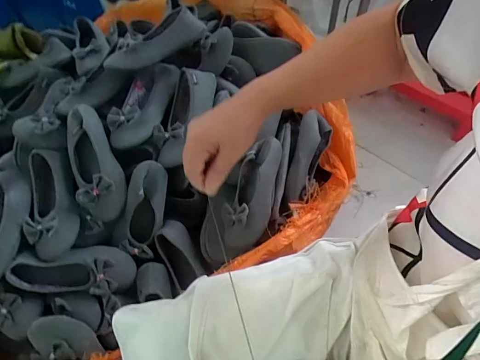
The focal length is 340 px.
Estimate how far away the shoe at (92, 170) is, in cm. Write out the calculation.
Opposite edges: (86, 104), (106, 222)
Physical size across the view ≈ 24.6 cm
Size in pixels = √((106 − 86)² + (222 − 104)²) = 120 px
Distance from the camera = focal length × physical size ÷ size in pixels = 340 × 24.6 ÷ 120 = 69.7 cm
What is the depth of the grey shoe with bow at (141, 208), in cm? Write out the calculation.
Opposite edges: (157, 162), (134, 249)
Physical size across the view ≈ 18.7 cm
Size in pixels = √((157 − 134)² + (249 − 162)²) = 90 px
Distance from the camera = focal length × physical size ÷ size in pixels = 340 × 18.7 ÷ 90 = 70.6 cm
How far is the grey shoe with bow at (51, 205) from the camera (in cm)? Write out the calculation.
Opposite edges: (54, 150), (49, 260)
Physical size across the view ≈ 22.7 cm
Size in pixels = √((54 − 49)² + (260 − 150)²) = 110 px
Distance from the camera = focal length × physical size ÷ size in pixels = 340 × 22.7 ÷ 110 = 70.2 cm
